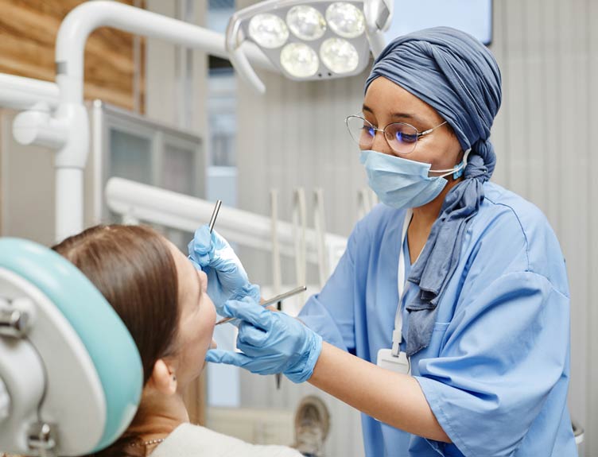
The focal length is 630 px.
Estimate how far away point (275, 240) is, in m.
2.090
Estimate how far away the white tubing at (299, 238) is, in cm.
213.1
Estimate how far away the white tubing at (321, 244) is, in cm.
212.1
